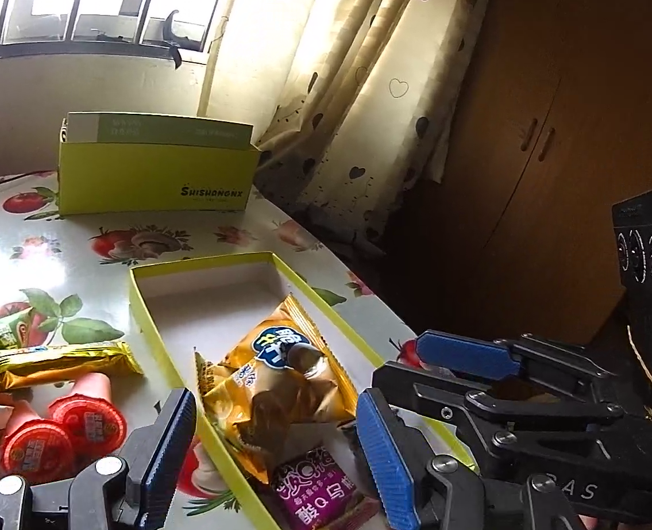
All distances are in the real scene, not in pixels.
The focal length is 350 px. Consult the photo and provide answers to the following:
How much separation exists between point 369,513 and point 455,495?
0.480 ft

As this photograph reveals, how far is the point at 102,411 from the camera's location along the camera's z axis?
15.0cm

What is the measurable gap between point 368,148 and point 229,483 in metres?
0.879

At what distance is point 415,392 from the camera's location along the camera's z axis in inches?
5.39

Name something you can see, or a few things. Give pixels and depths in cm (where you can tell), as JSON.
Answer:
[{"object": "purple packet", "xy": [321, 501], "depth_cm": 15.8}, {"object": "shallow yellow-green tray", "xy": [148, 316], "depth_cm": 22.6}, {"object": "wooden cupboard", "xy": [563, 122]}, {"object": "yellow-green box", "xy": [154, 179], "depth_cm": 40.3}, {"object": "orange chip bag", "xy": [276, 385], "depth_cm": 17.7}, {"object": "gold bar", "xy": [46, 367], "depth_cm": 15.5}]

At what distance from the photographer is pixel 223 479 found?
0.179m

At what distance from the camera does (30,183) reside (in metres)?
0.383

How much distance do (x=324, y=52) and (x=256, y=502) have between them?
77.4cm

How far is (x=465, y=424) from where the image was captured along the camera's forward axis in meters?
0.113

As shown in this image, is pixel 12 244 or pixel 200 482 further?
pixel 12 244

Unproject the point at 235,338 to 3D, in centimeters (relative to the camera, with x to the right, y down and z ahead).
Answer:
(-7.6, 6.2, 28.7)

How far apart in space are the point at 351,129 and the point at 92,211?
68.0 centimetres

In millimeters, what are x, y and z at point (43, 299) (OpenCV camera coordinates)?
(-242, 23, 232)

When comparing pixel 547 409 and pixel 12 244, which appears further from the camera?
pixel 12 244

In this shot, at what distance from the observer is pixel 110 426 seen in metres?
0.153

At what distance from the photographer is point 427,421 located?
24.9cm

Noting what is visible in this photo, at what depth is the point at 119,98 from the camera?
1.783 feet
